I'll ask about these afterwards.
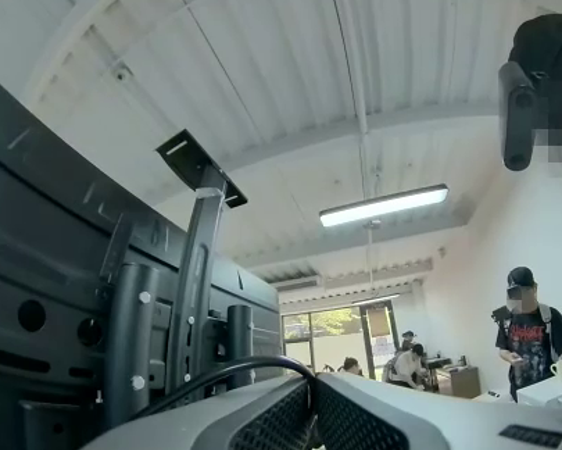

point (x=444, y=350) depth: 3.06 metres
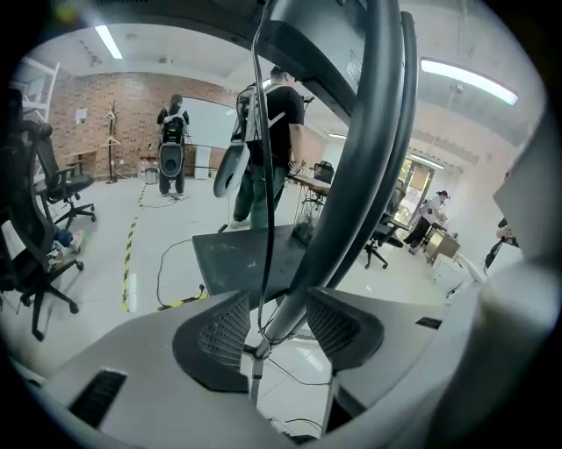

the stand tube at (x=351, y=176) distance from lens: 0.12 metres
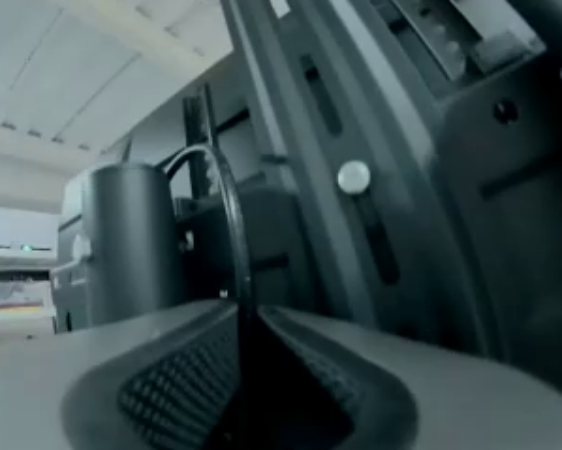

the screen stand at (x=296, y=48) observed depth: 0.12 metres
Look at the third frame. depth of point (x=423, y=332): 0.10 metres
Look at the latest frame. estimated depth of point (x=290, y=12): 0.12 metres
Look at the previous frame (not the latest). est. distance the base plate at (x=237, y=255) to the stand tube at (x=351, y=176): 0.28 metres
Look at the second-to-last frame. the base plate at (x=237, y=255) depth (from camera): 0.30 metres
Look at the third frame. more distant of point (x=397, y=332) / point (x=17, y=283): point (x=17, y=283)
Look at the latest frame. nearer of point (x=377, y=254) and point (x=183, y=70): point (x=377, y=254)
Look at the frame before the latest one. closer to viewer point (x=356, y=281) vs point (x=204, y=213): point (x=356, y=281)
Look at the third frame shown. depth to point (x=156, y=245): 0.14 metres
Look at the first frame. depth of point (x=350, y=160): 1.95 metres
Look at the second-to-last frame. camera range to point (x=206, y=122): 2.35 metres
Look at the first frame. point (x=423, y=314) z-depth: 3.73 metres
